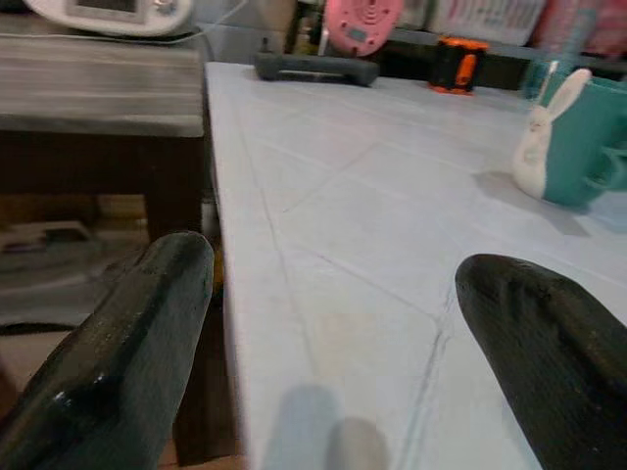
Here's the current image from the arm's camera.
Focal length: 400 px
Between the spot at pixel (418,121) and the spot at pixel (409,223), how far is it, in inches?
10.9
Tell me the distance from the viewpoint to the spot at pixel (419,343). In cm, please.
17.8
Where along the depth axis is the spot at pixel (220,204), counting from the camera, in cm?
26.1
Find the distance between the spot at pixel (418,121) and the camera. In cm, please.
50.3
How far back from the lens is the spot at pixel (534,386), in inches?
2.9
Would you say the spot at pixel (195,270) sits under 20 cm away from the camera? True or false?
true
